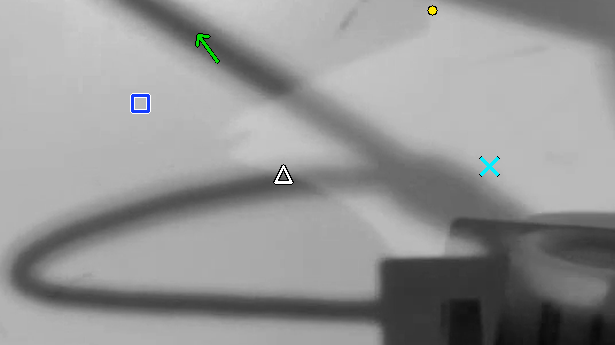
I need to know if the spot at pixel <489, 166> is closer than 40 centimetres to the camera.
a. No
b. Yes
b. Yes
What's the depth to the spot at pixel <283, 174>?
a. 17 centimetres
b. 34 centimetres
a. 17 centimetres
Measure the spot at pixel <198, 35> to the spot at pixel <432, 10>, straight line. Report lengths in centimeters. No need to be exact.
4 centimetres
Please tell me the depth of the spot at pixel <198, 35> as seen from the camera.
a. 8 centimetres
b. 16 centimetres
b. 16 centimetres
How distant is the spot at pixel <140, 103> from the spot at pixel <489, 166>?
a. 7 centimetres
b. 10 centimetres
a. 7 centimetres
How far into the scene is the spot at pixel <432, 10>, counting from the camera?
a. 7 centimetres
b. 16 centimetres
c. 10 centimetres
b. 16 centimetres
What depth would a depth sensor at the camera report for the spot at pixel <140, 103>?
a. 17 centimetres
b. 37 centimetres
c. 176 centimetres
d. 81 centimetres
a. 17 centimetres
